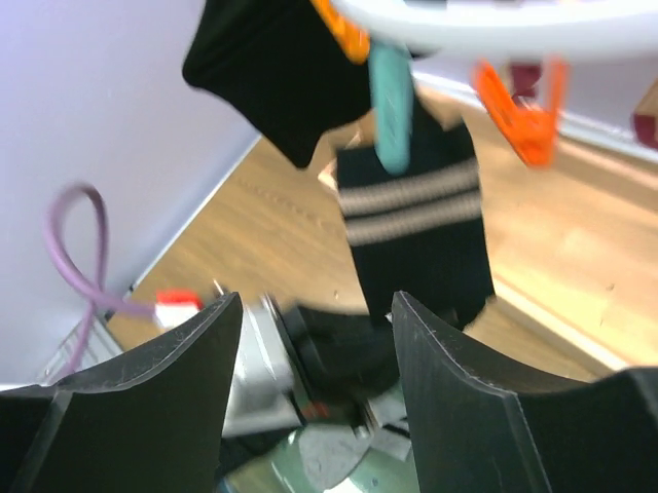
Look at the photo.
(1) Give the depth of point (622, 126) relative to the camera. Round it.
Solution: 59 centimeters
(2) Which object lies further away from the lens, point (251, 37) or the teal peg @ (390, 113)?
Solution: point (251, 37)
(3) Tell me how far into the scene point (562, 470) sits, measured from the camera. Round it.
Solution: 4 centimeters
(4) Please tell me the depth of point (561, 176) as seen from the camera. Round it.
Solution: 58 centimeters
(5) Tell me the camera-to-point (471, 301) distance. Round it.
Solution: 25 centimeters
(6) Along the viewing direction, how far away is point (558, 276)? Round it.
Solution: 52 centimeters
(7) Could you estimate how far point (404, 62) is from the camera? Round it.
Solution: 18 centimeters
